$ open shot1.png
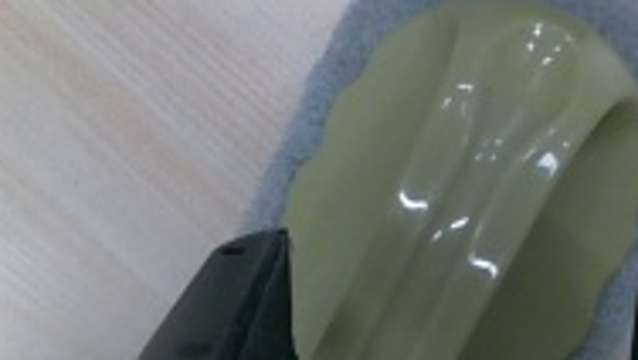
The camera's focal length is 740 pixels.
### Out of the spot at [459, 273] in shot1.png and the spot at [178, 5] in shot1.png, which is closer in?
the spot at [459, 273] in shot1.png

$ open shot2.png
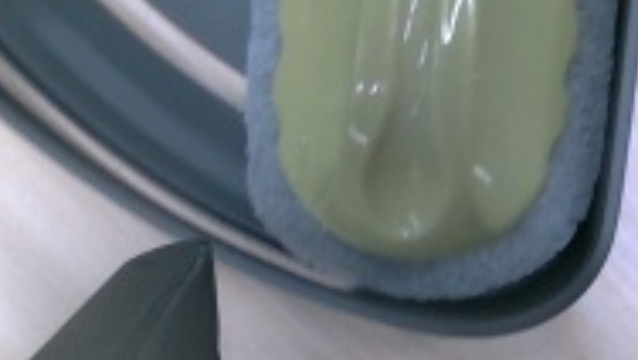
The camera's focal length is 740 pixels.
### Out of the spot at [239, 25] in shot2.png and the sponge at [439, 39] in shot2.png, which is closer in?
the sponge at [439, 39] in shot2.png

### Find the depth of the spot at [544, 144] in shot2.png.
15.0 cm

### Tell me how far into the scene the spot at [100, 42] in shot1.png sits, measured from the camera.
18.6 cm

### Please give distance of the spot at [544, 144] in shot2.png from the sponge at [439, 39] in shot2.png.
3.1 cm

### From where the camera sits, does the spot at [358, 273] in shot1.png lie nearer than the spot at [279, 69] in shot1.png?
yes

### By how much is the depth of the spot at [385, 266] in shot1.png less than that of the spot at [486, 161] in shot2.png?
2.8 cm

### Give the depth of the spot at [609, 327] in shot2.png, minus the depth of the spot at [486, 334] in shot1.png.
4.9 cm

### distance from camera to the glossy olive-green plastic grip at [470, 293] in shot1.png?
12.0 cm

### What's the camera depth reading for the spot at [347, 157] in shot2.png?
14.8 cm

